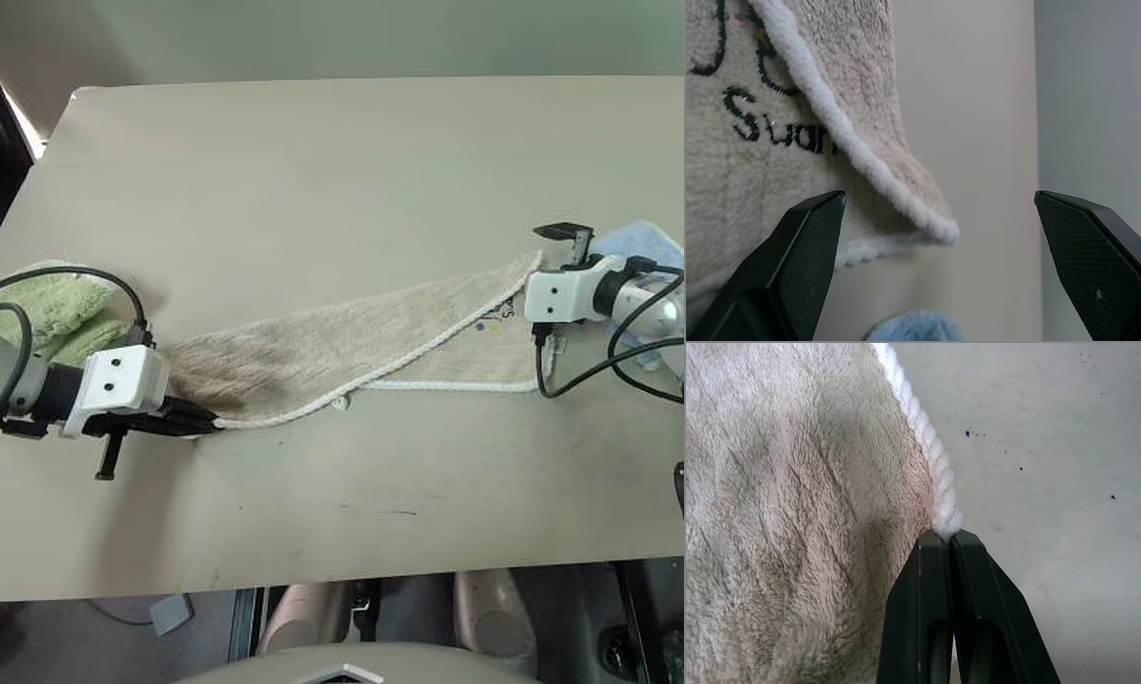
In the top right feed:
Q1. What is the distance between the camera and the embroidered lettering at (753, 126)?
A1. approximately 0.083 metres

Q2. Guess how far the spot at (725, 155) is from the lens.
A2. approximately 0.076 metres

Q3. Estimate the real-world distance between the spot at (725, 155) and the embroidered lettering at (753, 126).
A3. approximately 0.012 metres

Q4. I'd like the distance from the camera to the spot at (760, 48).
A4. approximately 0.085 metres

